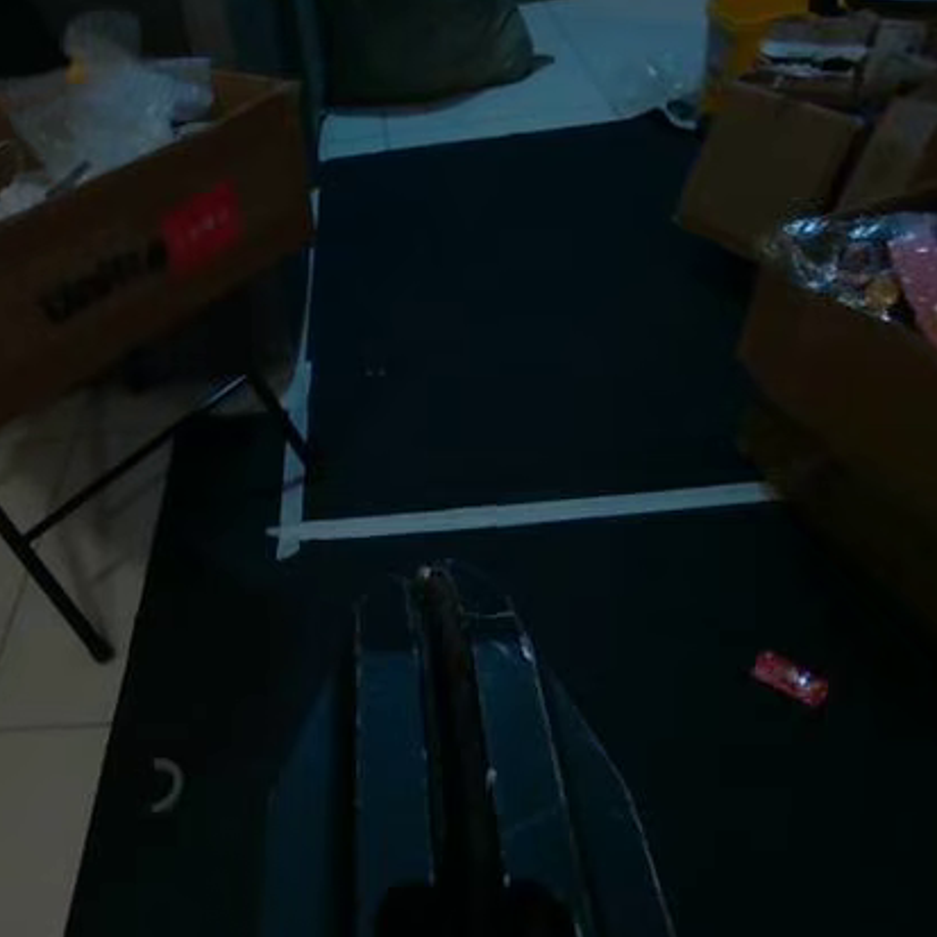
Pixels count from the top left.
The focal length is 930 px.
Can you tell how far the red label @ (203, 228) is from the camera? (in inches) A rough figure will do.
Close to 36 inches.
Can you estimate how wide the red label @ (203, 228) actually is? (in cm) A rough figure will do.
Probably around 6 centimetres.
